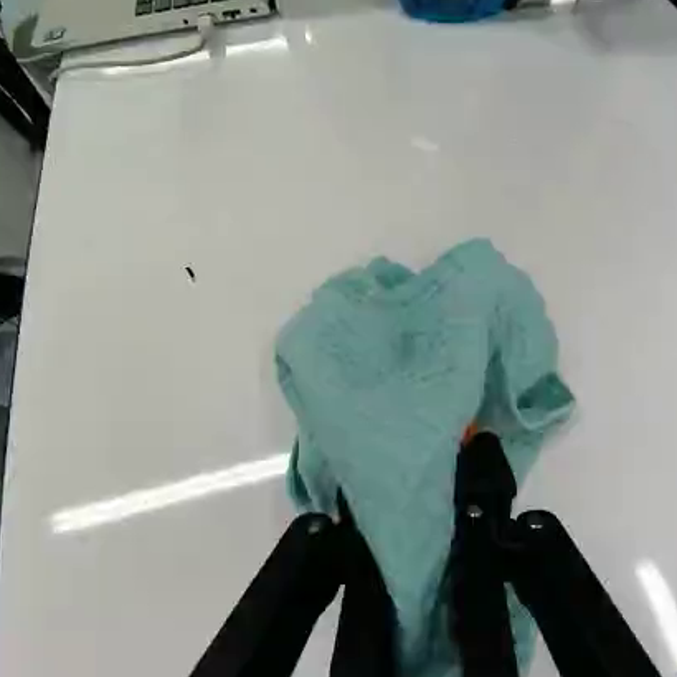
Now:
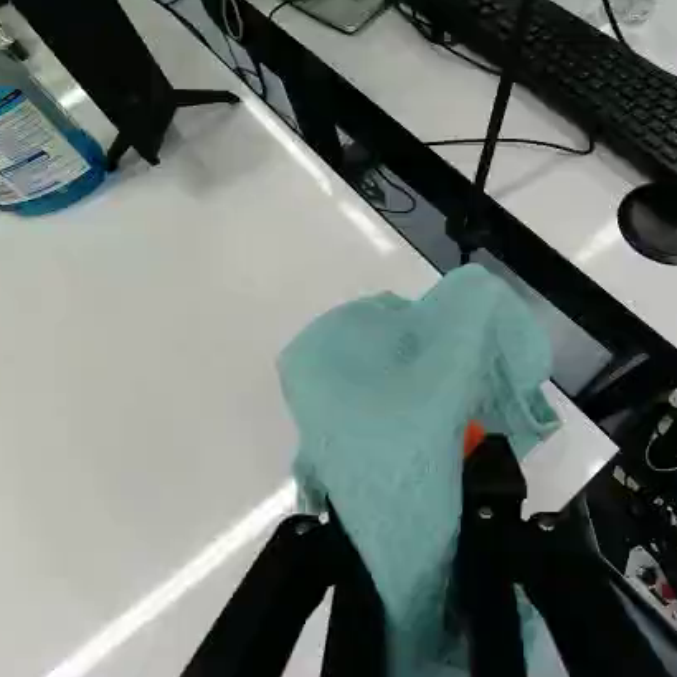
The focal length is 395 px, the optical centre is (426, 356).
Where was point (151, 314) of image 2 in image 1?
[537, 137]
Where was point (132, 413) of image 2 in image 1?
[507, 217]
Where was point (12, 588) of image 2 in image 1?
hidden
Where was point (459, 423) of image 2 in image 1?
moved
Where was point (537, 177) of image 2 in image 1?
out of view
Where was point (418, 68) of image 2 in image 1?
out of view
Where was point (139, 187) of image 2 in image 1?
[534, 29]
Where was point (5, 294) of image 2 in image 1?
[385, 72]
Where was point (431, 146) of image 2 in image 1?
out of view
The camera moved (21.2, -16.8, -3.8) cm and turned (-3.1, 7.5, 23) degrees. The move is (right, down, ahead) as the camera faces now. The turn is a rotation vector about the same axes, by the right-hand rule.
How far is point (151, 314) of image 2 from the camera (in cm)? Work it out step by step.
Match in image 1: (537, 137)
Lens distortion: small
With the camera's turn undone = (537, 137) rotated by (3.1, -7.5, -23) degrees = (388, 95)
Parallax in x = 388 - 151 = 237 px
Pixels from centre = 388 - 426 = -38 px
Depth = (focal length * move right - pixels from centre * move ahead) / parallax = (395 * 21.2 - (-38) * (-3.8)) / 237 = (8374 - 144.4) / 237 = 8229.6 / 237 = 34.7 cm
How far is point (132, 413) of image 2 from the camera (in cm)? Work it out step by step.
Match in image 1: (507, 217)
Lens distortion: small
With the camera's turn undone = (507, 217) rotated by (3.1, -7.5, -23) degrees = (391, 184)
Parallax in x = 391 - 132 = 259 px
Pixels from centre = 391 - 426 = -35 px
Depth = (focal length * move right - pixels from centre * move ahead) / parallax = (395 * 21.2 - (-35) * (-3.8)) / 259 = (8374 - 133) / 259 = 8241 / 259 = 31.8 cm
